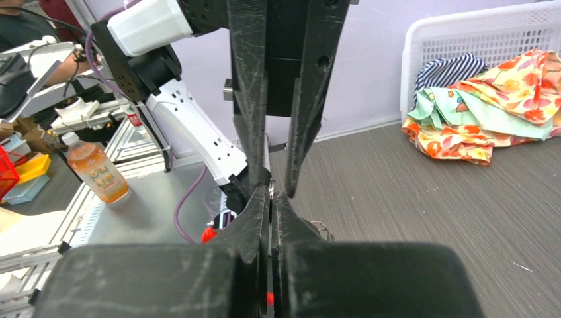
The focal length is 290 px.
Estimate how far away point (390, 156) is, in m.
0.677
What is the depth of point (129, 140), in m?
1.015
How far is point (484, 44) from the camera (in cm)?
63.6
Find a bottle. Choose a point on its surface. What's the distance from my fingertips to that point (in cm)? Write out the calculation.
Where the fingertips would meet: at (271, 197), depth ≈ 14.9 cm
Bottle: at (96, 170), depth ≈ 69.4 cm
Forward = object depth - fingertip depth = 69.4 - 14.9 = 54.5 cm
Right of the fingertips ≈ -43.9 cm
Down from the fingertips ≈ 0.1 cm
Straight-line distance = √(forward² + right² + down²) = √(54.5² + (-43.9)² + 0.1²) = 70.0 cm
